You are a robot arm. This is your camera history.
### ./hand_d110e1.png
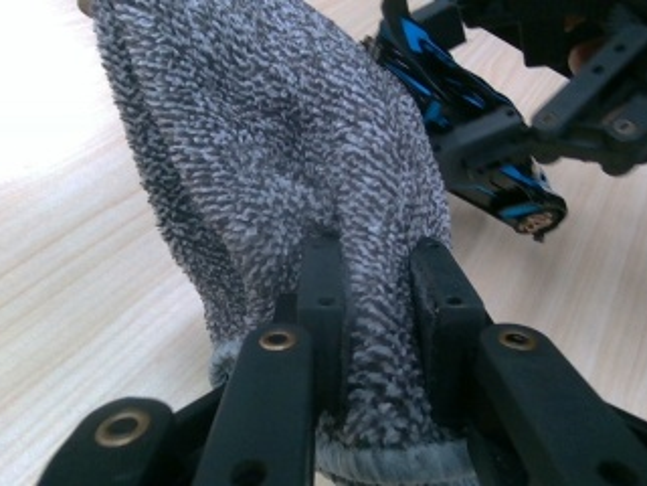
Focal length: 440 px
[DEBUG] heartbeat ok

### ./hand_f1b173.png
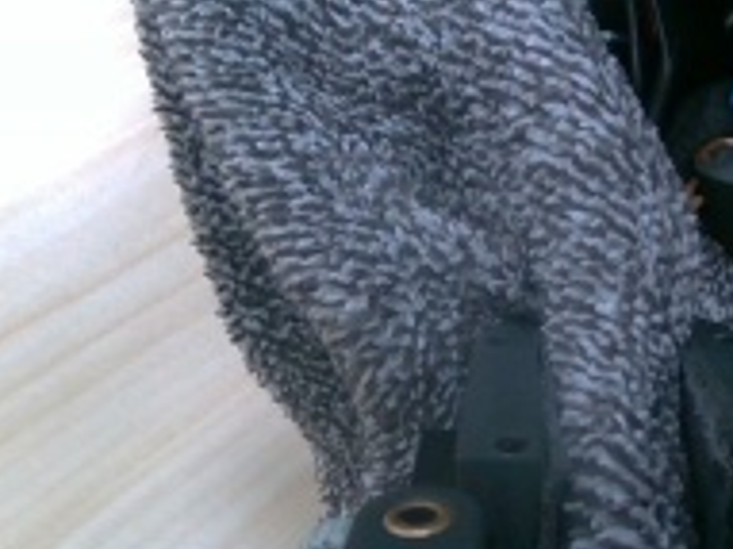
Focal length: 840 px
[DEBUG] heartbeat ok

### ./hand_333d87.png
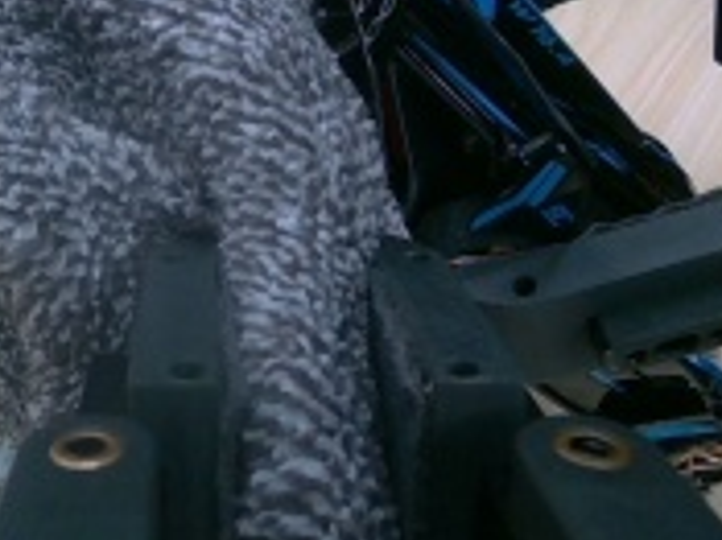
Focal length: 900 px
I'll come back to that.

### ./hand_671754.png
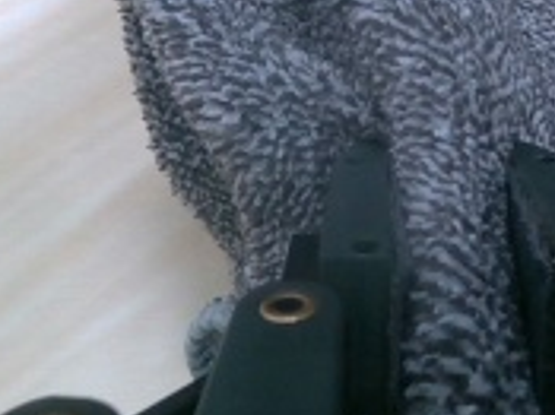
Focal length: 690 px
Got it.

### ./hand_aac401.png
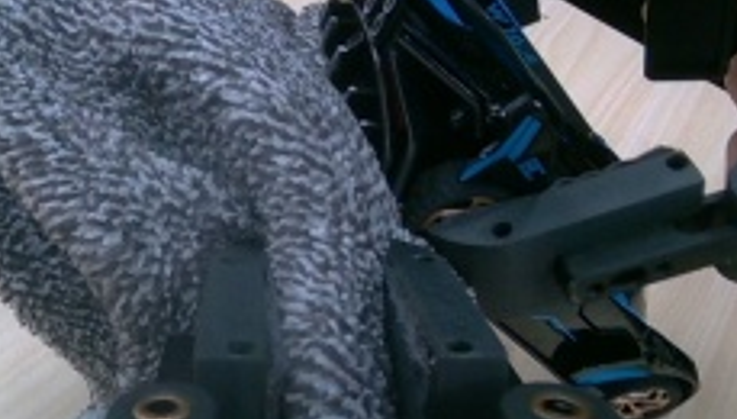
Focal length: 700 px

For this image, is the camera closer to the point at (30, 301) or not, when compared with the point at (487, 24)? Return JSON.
{"result": true}

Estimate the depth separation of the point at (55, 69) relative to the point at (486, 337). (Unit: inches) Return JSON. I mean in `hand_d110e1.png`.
{"result_in": 8.2}

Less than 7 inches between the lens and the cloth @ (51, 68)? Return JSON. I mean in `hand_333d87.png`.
{"result": true}

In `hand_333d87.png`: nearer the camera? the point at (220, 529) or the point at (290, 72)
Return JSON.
{"result": "point at (220, 529)"}

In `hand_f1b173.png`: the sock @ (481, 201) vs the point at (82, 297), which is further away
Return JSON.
{"result": "point at (82, 297)"}

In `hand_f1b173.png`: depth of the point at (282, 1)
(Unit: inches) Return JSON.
{"result_in": 4.5}

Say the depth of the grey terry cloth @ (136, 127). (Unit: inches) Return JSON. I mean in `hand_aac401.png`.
{"result_in": 3.9}

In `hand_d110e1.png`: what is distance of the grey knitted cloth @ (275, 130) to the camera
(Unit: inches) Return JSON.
{"result_in": 4.4}

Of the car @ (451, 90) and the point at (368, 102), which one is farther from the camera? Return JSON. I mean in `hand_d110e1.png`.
{"result": "car @ (451, 90)"}

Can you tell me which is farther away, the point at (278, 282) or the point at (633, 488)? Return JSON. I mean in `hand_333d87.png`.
{"result": "point at (278, 282)"}

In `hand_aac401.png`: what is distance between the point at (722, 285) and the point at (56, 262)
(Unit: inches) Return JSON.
{"result_in": 11.6}

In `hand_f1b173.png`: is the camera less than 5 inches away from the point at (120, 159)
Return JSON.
{"result": false}

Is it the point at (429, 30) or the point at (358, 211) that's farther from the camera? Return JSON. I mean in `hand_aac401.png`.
{"result": "point at (429, 30)"}

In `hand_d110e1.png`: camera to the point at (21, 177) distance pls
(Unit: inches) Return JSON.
{"result_in": 9.2}

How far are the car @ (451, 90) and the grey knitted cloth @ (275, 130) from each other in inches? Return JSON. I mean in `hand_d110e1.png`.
{"result_in": 3.6}

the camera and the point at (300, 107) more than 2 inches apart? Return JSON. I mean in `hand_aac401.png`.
{"result": true}

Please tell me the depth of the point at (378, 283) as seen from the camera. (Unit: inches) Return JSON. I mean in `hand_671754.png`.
{"result_in": 2.9}

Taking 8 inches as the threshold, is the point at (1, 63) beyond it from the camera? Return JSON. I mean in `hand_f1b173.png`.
{"result": true}

